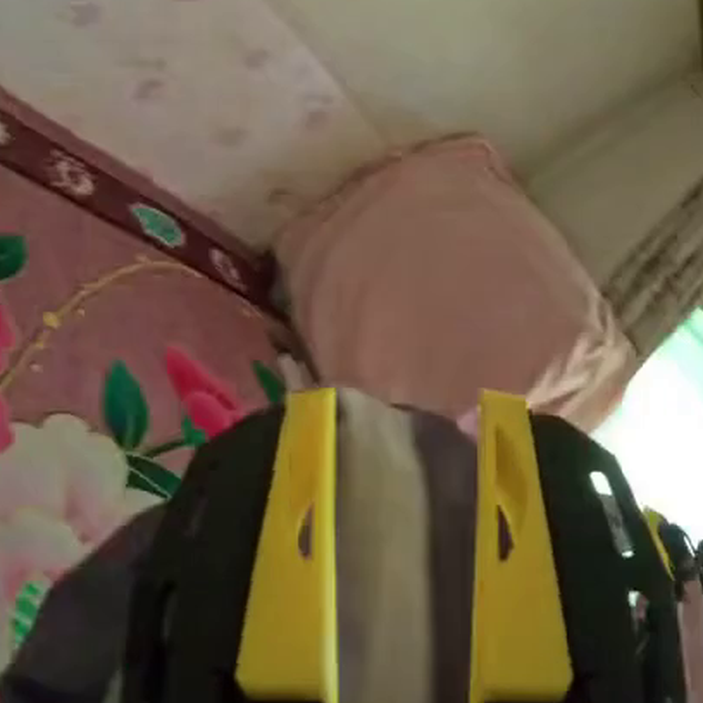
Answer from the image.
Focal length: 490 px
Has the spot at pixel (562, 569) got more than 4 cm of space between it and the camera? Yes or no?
yes

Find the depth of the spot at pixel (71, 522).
Roughly 52.8 cm.

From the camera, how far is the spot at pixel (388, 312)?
Somewhere near 149.5 cm.

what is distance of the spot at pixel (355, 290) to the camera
155.2 cm, roughly.

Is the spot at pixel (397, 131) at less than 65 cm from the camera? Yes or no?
no

